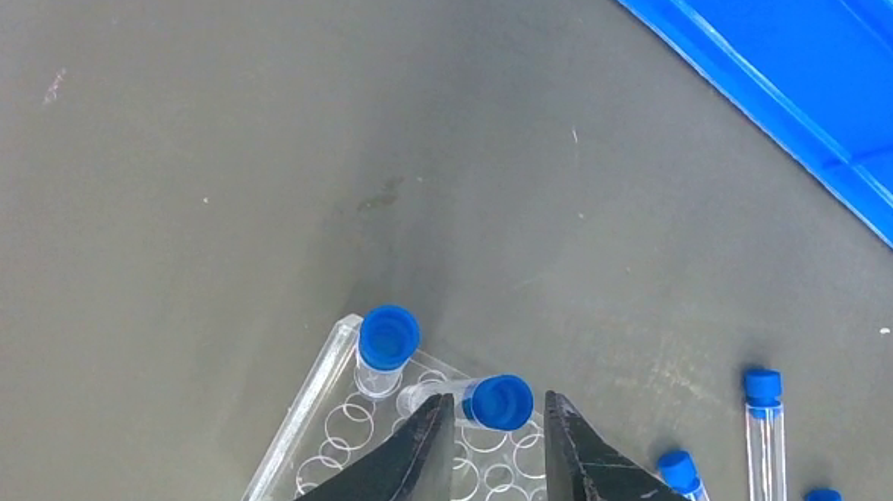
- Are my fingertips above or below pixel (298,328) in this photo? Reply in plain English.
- In the photo, the fingertips are below pixel (298,328).
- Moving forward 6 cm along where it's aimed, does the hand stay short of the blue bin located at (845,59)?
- Yes.
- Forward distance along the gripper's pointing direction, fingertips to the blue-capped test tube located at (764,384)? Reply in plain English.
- 4.6 cm forward.
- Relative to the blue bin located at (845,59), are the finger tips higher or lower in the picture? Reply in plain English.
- The finger tips are lower in the picture.
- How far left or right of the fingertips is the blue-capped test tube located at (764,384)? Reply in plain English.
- From here, 9.9 cm to the right.
